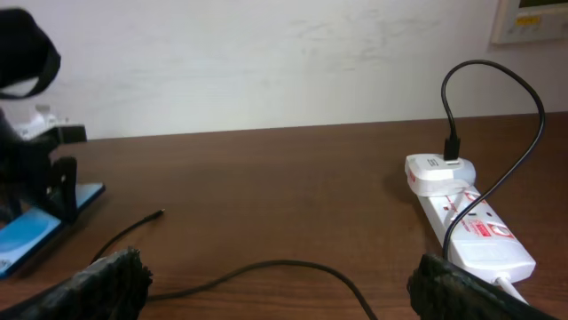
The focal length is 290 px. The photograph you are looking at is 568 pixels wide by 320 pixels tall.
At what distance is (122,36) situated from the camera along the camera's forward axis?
56.8 centimetres

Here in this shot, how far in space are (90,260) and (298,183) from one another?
0.941ft

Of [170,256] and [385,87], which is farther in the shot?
[385,87]

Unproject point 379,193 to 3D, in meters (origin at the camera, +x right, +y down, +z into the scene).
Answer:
(0.136, 0.047, 0.398)

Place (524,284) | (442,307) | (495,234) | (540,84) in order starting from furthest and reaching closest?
(540,84), (495,234), (524,284), (442,307)

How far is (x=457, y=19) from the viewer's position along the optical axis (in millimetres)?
511

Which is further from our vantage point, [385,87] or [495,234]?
[385,87]

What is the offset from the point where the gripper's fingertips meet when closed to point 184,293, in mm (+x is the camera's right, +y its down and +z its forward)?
(-98, 101, 194)

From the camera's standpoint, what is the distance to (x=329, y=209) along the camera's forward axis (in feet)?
1.248

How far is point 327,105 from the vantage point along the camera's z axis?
0.606m

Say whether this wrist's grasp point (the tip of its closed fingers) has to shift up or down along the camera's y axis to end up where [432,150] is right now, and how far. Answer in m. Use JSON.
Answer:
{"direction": "up", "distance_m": 0.049}

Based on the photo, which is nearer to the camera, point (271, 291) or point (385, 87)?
point (271, 291)

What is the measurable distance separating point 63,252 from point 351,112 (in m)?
0.536

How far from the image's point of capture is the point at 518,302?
0.064m

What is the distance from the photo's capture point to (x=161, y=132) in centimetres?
66.5

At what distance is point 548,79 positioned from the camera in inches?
21.53

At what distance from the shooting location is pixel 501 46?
1.726 ft

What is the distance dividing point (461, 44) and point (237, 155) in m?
0.464

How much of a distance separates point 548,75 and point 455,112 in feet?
0.546

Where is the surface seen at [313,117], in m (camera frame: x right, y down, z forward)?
(0.069, -0.089, 0.621)

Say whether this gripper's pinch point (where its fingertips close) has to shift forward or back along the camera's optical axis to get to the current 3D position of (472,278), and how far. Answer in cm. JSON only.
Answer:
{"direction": "back", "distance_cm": 2.1}

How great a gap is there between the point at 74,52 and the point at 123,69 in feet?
0.338

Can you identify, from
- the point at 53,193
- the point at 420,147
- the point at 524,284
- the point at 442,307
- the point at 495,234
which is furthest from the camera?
the point at 420,147

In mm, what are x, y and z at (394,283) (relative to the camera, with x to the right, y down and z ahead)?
(109, 119, 276)

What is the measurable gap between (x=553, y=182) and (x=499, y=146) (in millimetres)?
110

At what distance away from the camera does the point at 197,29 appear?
55.2 centimetres

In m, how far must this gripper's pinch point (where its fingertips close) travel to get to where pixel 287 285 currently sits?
0.211
